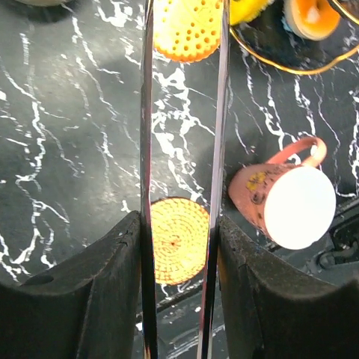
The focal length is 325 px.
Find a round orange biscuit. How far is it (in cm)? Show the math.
Position in the image: (187, 30)
Opposite edges: (153, 31), (221, 31)
Size in pixels = 221 - 153 = 68 px
Real size: about 3.0 cm
Depth = focal length * real size / size in pixels = 325 * 3.0 / 68 = 14.3 cm
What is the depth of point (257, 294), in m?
0.066
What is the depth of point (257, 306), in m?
0.065
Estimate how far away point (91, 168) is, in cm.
34.0
